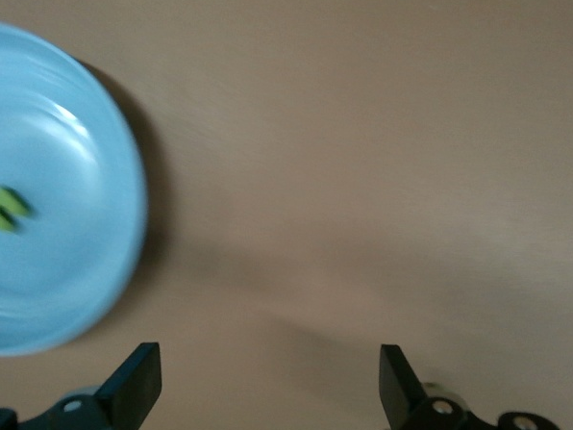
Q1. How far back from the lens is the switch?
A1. This image doesn't seem to have a switch in it.

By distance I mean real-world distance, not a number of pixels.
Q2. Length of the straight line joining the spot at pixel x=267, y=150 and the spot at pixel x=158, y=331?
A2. approximately 14.1 centimeters

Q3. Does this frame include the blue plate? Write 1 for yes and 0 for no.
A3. 1

